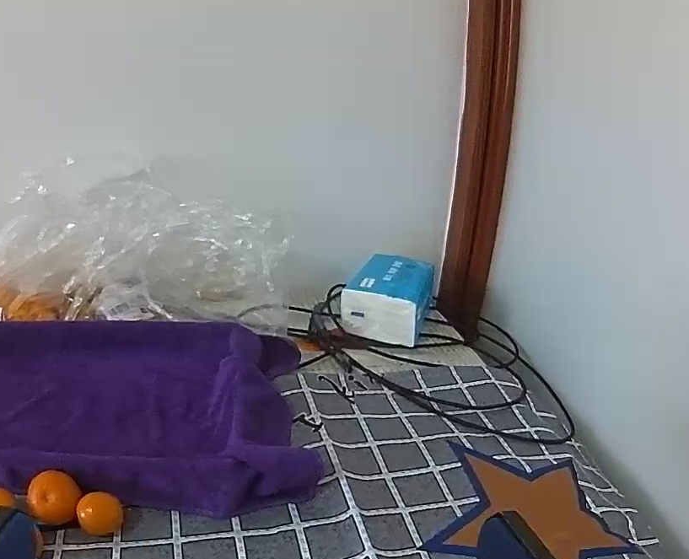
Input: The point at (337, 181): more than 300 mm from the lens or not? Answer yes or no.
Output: yes
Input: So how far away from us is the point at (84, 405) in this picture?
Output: 414 mm
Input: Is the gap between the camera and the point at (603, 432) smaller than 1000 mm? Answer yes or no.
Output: yes
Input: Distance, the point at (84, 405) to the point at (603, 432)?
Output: 531 mm
